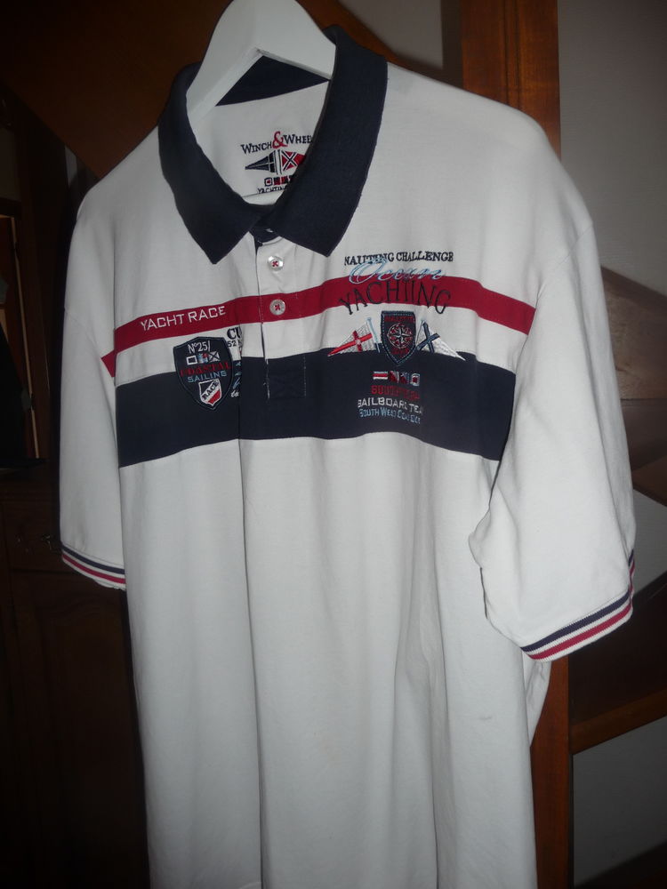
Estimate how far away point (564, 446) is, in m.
0.500
